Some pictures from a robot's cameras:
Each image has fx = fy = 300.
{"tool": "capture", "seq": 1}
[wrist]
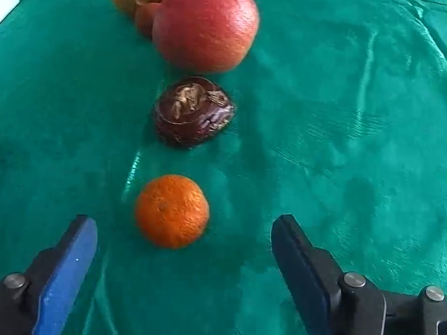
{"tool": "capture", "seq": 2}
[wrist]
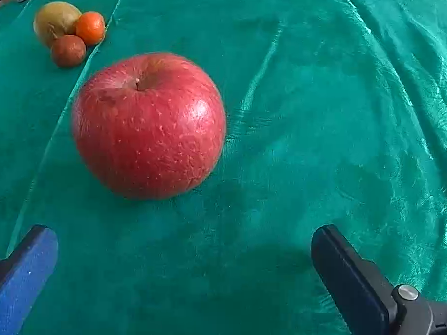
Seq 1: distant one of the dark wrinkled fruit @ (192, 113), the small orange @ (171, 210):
The dark wrinkled fruit
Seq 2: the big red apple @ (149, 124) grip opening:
2.5in
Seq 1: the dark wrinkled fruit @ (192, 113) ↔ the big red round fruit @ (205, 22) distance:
2.0in
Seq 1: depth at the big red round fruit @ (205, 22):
6.2in
